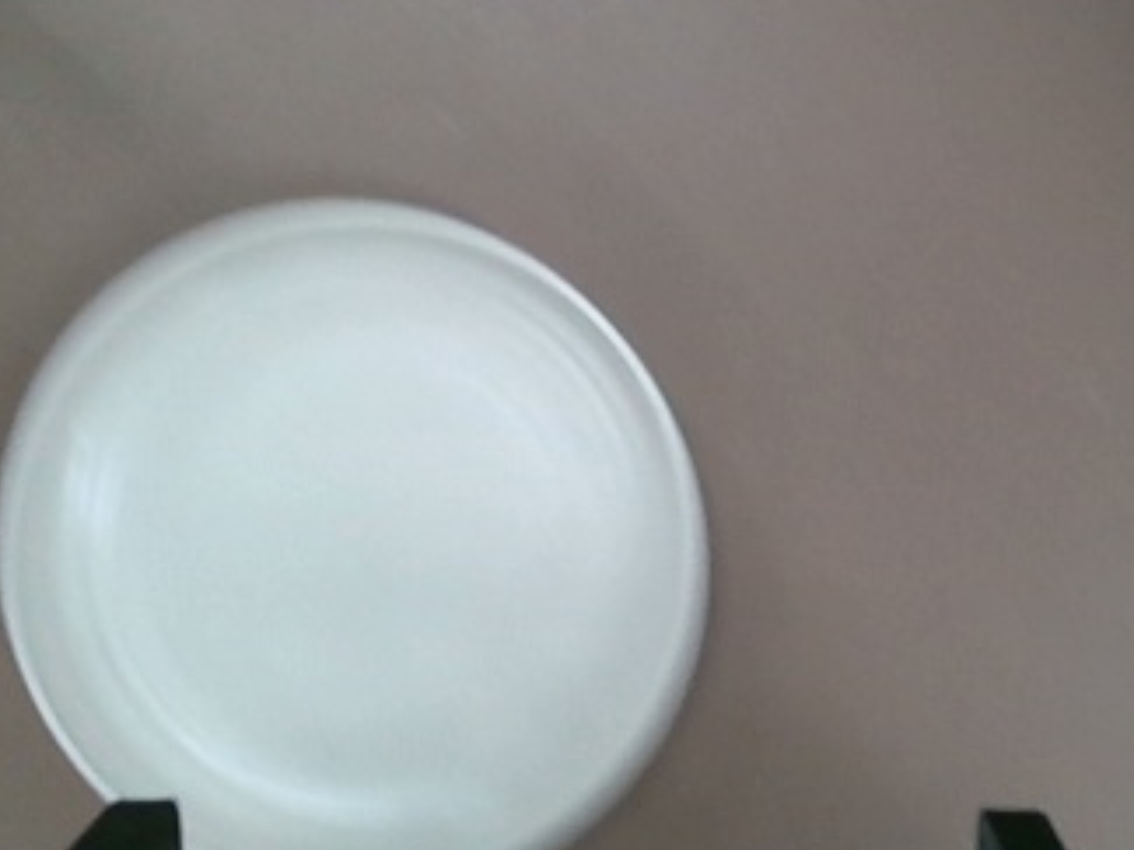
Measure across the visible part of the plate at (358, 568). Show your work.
True size ≈ 20.1 cm
Edge pixels: (108, 797), (593, 312)
Apparent size = sqrt((593 - 108)^2 + (797 - 312)^2) = 686 px
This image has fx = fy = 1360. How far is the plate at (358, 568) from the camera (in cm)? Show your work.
Distance from the camera = focal length * true size / apparent size = 1360 * 20.1 / 686 = 39.8 cm
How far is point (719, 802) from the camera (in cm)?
41.8
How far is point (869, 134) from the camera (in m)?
0.413
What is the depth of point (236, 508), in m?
0.404
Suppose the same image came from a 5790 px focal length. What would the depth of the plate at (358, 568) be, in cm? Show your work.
Distance from the camera = focal length * true size / apparent size = 5790 * 20.1 / 686 = 169.6 cm
